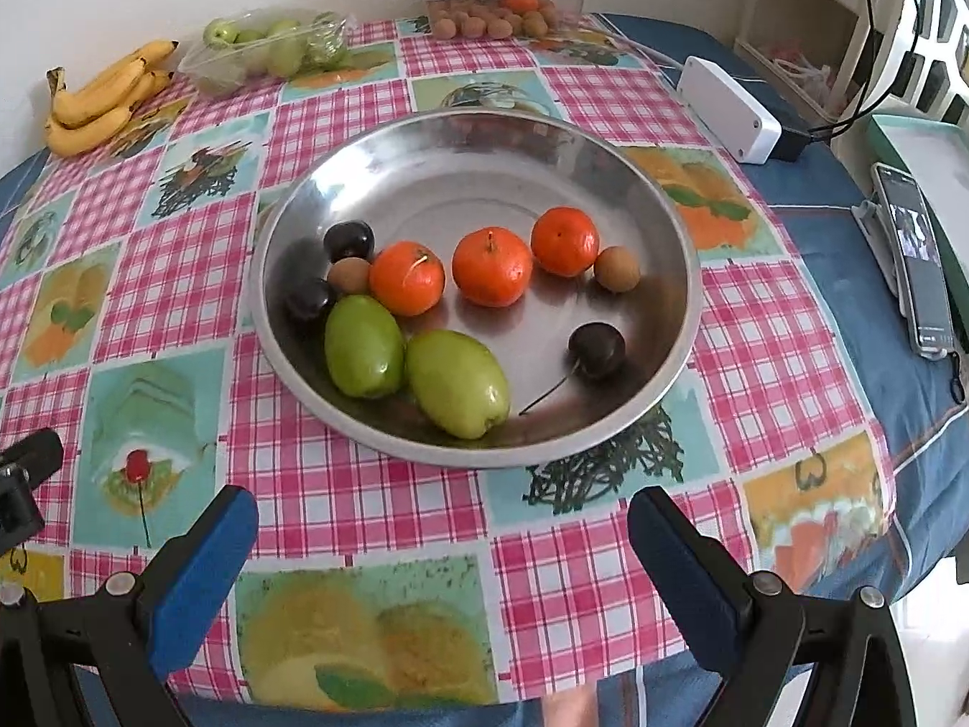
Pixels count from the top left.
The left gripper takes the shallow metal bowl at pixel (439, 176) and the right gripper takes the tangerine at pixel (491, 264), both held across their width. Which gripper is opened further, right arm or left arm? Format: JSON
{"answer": "left arm"}

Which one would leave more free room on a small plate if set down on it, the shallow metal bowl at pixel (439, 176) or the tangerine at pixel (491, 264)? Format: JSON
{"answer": "the tangerine"}

